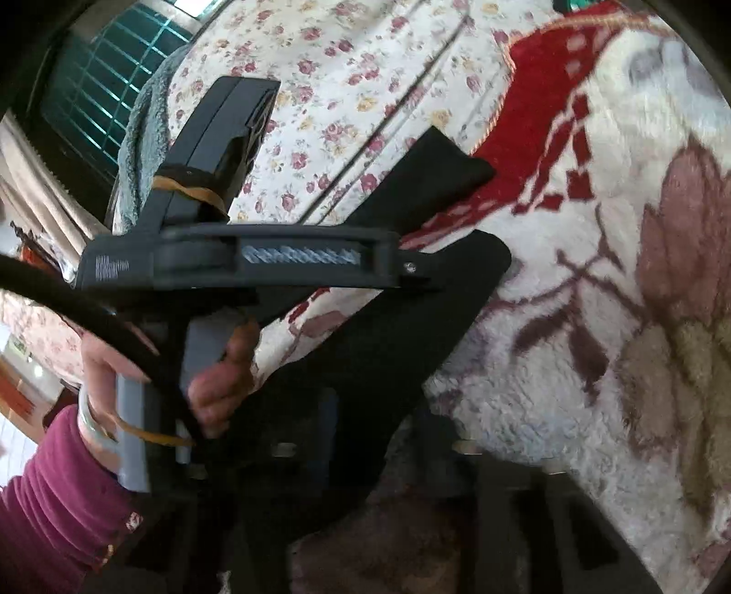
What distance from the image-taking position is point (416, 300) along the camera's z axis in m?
0.141

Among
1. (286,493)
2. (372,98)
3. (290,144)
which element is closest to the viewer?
(286,493)

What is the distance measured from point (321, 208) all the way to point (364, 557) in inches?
14.47

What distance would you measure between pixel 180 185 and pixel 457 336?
0.134 metres

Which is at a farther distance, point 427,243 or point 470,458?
point 427,243

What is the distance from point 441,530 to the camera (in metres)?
0.078

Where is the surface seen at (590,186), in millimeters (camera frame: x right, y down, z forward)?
(143, -89, 122)

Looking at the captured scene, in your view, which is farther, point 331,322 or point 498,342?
point 331,322

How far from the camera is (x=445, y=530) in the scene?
0.077 metres

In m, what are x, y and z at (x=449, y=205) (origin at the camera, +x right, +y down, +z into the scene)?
(0.079, -0.115, 0.247)

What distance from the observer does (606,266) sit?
104mm

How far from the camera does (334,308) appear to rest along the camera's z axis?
0.230 m

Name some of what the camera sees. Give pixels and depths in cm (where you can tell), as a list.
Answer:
- pants (389, 347): 13.2 cm
- barred window (114, 68)
- grey towel (141, 128)
- purple sleeve (70, 481)

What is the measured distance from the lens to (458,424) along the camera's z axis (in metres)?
0.104

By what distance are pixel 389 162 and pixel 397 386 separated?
0.280 metres

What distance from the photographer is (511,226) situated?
0.170 meters

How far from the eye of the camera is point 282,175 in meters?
0.355

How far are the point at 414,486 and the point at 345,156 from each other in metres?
0.349
